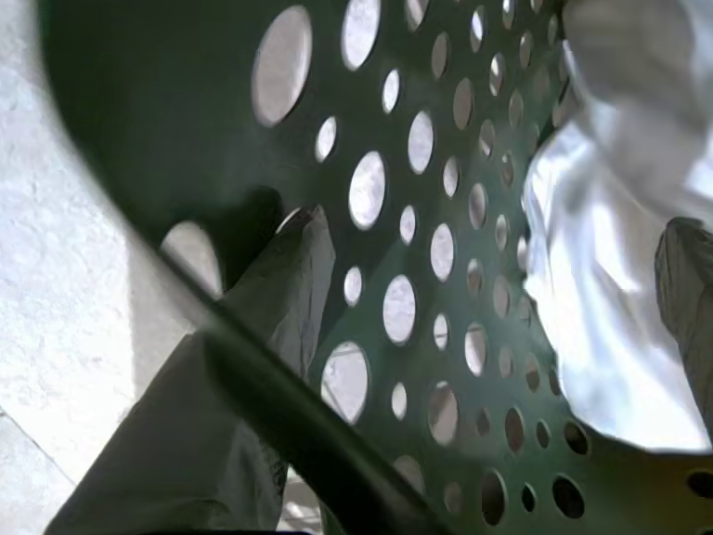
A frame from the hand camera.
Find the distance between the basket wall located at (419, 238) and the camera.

Approximately 20.9 centimeters.

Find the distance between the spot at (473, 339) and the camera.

Approximately 24.6 centimeters.

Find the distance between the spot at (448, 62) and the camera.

Approximately 21.4 centimeters.

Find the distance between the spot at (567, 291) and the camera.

Approximately 28.5 centimeters.

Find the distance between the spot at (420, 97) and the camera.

Approximately 20.2 centimeters.

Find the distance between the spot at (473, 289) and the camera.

Approximately 24.7 centimeters.

